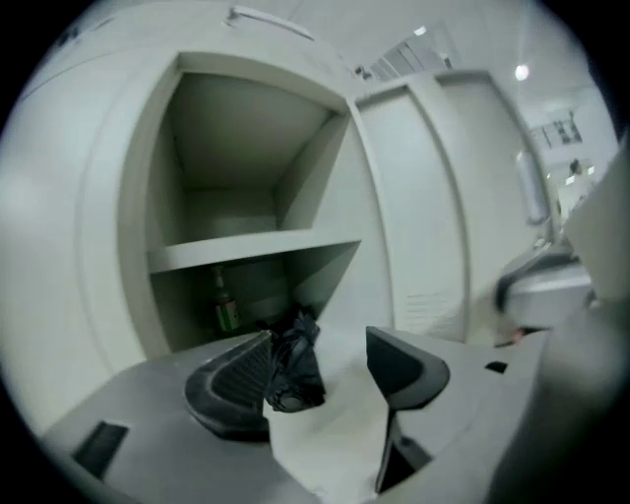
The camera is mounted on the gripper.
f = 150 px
Input: Check whether the distance from the camera to the green bottle near (226,304) exceeds 700 mm.
Output: nope
Input: How far does the camera sit from the surface at (322,266)? Use mm. Answer in a sentence.
Output: The range from the camera to the surface at (322,266) is 334 mm.
Input: Work out how far the green bottle near (226,304) is from the surface at (230,311). Use mm. Answer in a sentence.
Output: The real-world distance between the green bottle near (226,304) and the surface at (230,311) is approximately 22 mm.
